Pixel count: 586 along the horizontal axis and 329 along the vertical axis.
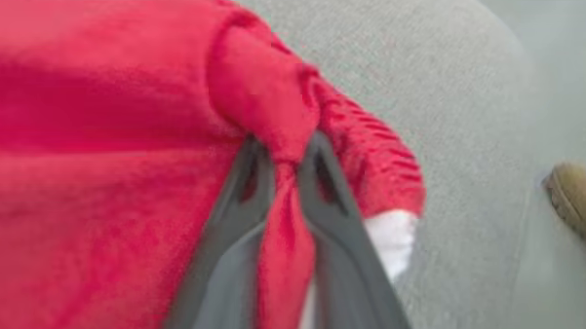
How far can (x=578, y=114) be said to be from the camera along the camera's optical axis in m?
1.17

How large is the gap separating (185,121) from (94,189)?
0.04 metres

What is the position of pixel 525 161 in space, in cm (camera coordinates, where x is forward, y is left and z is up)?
(31.8, -15.1, 0.3)

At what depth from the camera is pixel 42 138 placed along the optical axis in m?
0.14

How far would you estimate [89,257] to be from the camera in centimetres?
13.6

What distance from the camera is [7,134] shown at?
140 mm

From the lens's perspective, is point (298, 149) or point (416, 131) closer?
point (298, 149)

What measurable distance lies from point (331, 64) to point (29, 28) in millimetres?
158

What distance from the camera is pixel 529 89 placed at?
372 mm

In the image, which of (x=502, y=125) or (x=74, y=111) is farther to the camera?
(x=502, y=125)

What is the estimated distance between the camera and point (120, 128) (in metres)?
0.13

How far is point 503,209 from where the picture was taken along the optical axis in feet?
0.92

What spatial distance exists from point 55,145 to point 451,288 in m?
0.18

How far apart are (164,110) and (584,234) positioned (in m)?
0.90

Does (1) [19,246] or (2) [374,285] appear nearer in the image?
(2) [374,285]

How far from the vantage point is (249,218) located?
84 millimetres

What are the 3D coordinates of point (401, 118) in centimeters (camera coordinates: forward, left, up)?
(26.3, -5.9, 2.6)

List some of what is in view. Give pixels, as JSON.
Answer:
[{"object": "white label", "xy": [393, 239]}]
